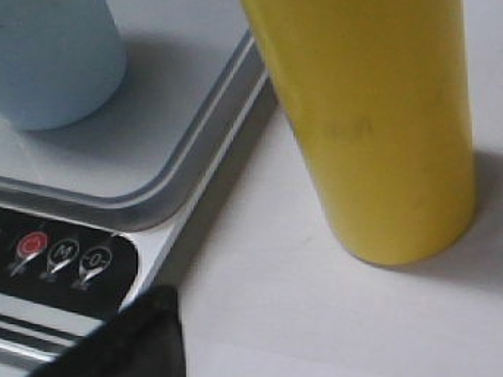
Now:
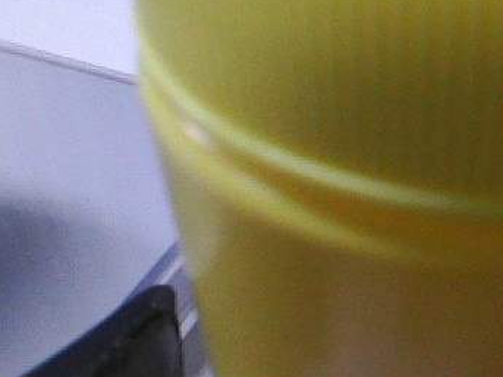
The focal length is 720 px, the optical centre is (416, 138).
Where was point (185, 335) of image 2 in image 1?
[254, 106]
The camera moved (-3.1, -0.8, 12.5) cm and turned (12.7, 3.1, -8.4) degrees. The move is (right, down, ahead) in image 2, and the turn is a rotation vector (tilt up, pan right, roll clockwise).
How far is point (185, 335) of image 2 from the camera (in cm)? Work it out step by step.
Same point in image 1: (254, 106)
Lens distortion: small
Without the rotation = (254, 106) rotated by (-12.7, -3.1, 8.4) degrees = (205, 240)
Disparity in y = 240 − 335 = -95 px
Pixels from centre = 240 − 138 = 102 px
Depth = (focal length × move down − pixels from centre × move ahead) / disparity = (720 × (-0.8) − 102 × 12.5) / (-95) = (-576 − 1275) / (-95) = -1851 / (-95) = 19.5 cm
